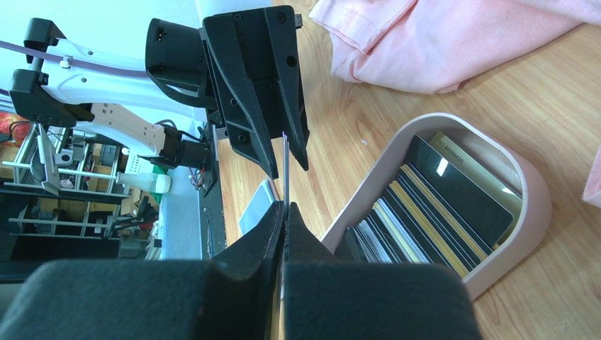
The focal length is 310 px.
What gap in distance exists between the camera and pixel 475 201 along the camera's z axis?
17.5cm

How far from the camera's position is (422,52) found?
242 mm

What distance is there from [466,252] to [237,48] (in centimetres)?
19.4

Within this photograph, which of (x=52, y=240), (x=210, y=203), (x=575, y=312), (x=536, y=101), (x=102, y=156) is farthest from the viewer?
(x=52, y=240)

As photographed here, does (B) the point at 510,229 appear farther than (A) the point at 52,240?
No

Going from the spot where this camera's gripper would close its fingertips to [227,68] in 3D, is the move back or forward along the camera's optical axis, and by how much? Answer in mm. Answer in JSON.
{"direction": "forward", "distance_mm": 56}

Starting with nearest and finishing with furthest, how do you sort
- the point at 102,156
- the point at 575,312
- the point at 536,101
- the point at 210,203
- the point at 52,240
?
the point at 575,312, the point at 536,101, the point at 210,203, the point at 102,156, the point at 52,240

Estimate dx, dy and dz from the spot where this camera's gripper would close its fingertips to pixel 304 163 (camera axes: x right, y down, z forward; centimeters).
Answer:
(1.0, -2.2, 4.6)

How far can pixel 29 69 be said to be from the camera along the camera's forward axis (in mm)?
333

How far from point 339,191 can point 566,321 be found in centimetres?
20.1

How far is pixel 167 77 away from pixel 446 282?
313 mm

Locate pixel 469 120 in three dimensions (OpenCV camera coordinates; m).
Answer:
(0.124, -0.035, 0.219)

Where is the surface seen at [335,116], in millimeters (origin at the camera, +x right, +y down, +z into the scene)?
(44, -60, 353)

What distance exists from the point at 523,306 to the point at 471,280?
0.045 meters

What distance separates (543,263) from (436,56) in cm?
15.4

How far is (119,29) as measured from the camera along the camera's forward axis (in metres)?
0.750

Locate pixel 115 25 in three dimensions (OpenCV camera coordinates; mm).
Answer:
(-448, -351, 743)

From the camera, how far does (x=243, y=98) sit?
20.0 cm

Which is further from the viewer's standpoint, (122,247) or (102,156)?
(122,247)

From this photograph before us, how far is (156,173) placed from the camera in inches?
41.77

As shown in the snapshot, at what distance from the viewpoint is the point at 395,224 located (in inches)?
8.99

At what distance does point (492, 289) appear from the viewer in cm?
18.8

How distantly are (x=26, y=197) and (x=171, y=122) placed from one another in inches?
182.48

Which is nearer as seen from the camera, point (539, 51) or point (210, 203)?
point (539, 51)

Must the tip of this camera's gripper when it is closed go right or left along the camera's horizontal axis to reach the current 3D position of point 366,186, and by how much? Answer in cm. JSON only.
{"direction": "right", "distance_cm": 6.0}

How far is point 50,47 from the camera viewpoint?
33.2 centimetres

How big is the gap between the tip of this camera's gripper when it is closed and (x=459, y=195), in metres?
0.111
